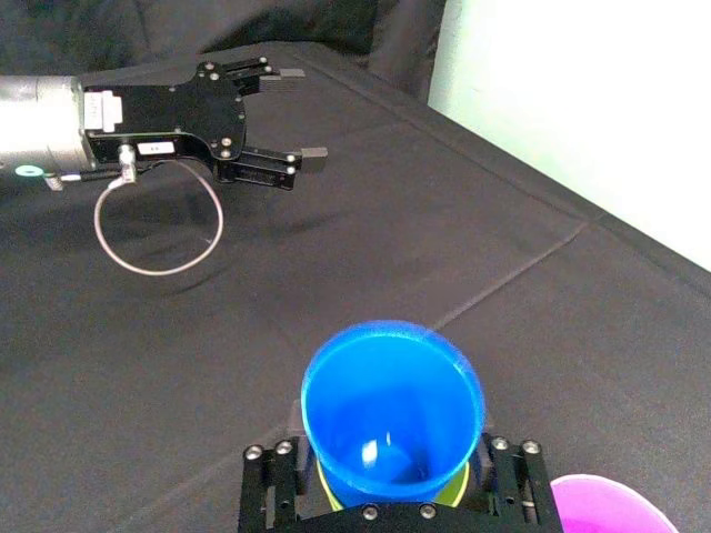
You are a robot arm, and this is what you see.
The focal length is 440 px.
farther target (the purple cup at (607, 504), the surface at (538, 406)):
the surface at (538, 406)
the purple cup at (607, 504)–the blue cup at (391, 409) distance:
100mm
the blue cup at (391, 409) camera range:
188mm
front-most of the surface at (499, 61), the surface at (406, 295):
the surface at (406, 295)
